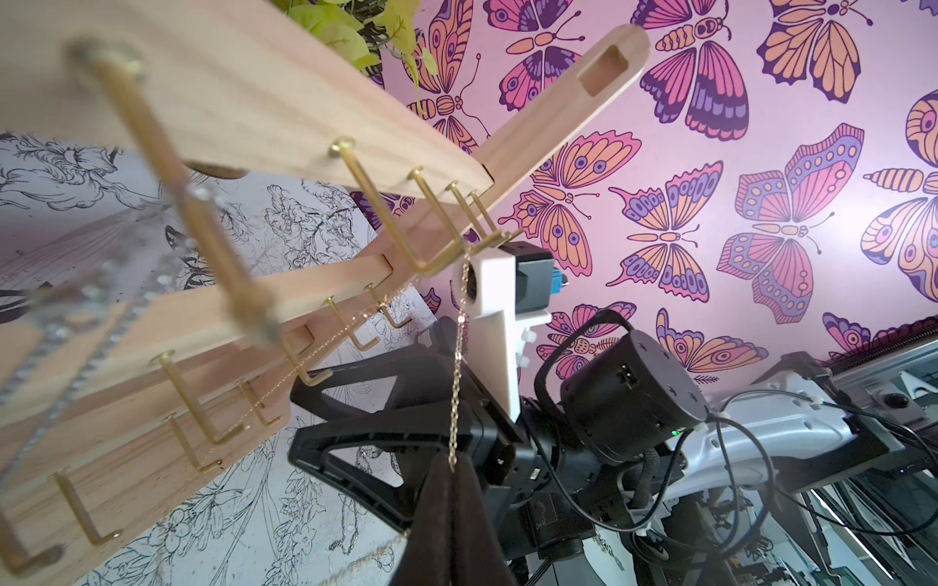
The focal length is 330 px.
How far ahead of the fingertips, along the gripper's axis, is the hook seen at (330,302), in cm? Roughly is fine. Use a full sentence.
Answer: Only counting the approach direction, the hook seen at (330,302) is forward of the fingertip plane by 9 centimetres.
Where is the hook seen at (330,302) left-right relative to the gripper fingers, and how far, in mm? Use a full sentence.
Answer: The side offset from the fingertips to the hook seen at (330,302) works out to 64 millimetres to the left.
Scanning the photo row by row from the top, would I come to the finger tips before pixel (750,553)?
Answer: Yes.
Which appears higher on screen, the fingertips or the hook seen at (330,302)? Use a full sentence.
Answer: In the image, the hook seen at (330,302) appears higher than the fingertips.
